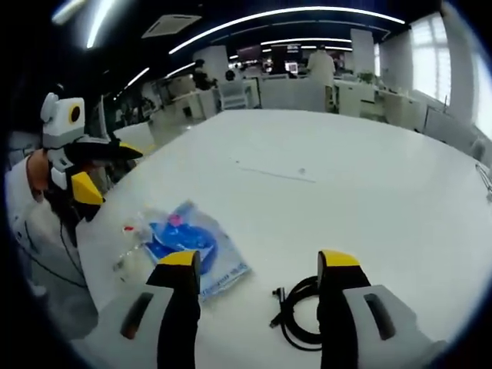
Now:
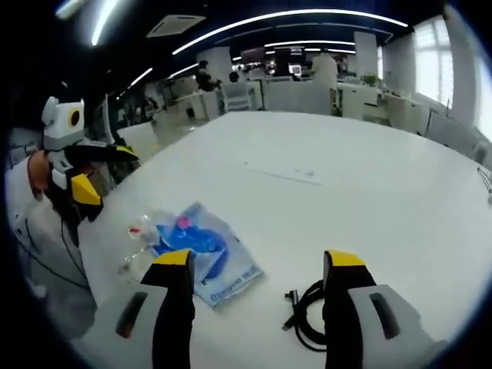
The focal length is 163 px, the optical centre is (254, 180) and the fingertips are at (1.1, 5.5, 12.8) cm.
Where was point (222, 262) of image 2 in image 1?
[211, 259]
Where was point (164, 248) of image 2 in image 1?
[156, 245]
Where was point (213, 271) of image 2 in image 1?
[202, 267]
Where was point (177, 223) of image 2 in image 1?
[170, 220]
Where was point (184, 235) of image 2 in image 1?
[176, 232]
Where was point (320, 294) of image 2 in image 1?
[309, 292]
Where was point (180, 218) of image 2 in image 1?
[172, 216]
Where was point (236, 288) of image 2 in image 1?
[224, 284]
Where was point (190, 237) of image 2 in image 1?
[181, 234]
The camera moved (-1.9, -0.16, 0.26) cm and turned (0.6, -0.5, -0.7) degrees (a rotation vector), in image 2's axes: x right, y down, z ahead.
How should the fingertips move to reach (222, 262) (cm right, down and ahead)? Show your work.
In image 1: (211, 259)
Lens distortion: too large to triangulate
Depth ~ 24.7 cm
Right of the camera ~ -5.4 cm
Down from the camera ~ 13.9 cm
From the fingertips = (right, down, depth) - fingertips = (-5.4, 13.9, 24.7) - (1.1, 5.5, 12.8) = (-6.5, 8.4, 11.9) cm
Would the fingertips close on that exact spot? no
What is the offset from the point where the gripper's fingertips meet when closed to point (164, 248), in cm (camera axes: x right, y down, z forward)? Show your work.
In image 1: (156, 245)
Lens distortion: too large to triangulate
Depth ~ 26.1 cm
Right of the camera ~ -17.5 cm
Down from the camera ~ 13.3 cm
From the fingertips = (right, down, depth) - fingertips = (-17.5, 13.3, 26.1) - (1.1, 5.5, 12.8) = (-18.6, 7.8, 13.3) cm
Would the fingertips close on that exact spot? no
